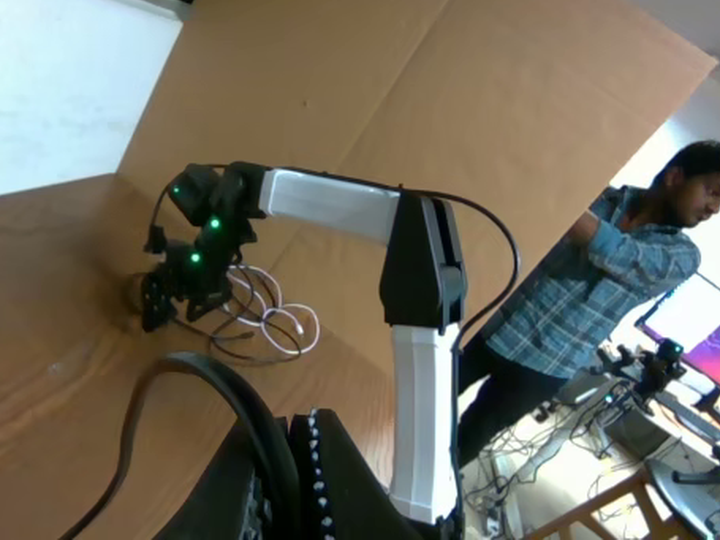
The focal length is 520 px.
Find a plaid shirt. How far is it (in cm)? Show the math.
Pixel: (589, 284)
Endpoints: (516, 361), (657, 225)
Apparent size = sqrt((657 - 516)**2 + (361 - 225)**2) = 196 px
Real size ~ 54.9 cm
Distance = focal length * real size / apparent size = 520 * 54.9 / 196 = 145.7 cm
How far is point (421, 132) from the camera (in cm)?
94.2
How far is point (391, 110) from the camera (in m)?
0.946
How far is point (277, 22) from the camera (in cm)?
96.1
